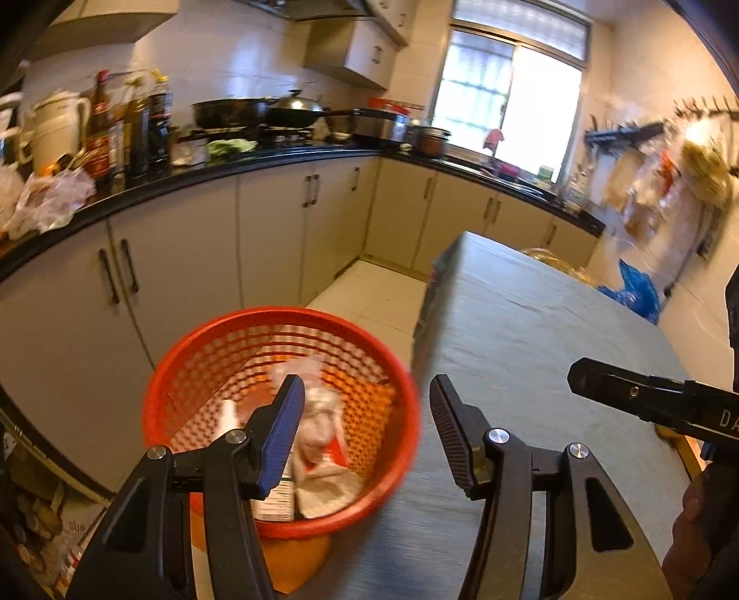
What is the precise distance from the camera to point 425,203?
1.604 m

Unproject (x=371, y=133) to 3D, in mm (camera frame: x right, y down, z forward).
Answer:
(24, -1042, 1475)

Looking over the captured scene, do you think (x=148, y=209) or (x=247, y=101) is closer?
(x=148, y=209)

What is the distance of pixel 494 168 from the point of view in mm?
1666

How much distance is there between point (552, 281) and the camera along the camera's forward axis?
0.497 metres

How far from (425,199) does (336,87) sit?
1104 mm

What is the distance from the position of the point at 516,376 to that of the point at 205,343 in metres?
0.300

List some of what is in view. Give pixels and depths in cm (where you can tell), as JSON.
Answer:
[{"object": "bright window", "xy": [508, 97]}, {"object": "white kettle", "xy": [55, 125]}, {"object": "small printed carton", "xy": [277, 499], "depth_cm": 19.6}, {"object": "black countertop", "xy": [277, 159], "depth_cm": 76.6}]

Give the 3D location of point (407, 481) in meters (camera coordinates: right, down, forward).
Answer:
(0.025, 0.111, 0.155)

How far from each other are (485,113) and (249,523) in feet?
8.054

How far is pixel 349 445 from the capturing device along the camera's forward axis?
247 millimetres

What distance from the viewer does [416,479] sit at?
157mm

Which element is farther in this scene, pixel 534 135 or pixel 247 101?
pixel 534 135

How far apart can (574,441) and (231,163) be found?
84.4 centimetres

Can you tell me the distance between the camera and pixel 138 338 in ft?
1.696

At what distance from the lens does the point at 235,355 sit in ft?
0.842

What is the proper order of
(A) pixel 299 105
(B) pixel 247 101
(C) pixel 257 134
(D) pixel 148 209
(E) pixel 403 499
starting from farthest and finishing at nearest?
(A) pixel 299 105, (C) pixel 257 134, (B) pixel 247 101, (D) pixel 148 209, (E) pixel 403 499

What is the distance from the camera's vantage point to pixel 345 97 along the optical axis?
174.1cm
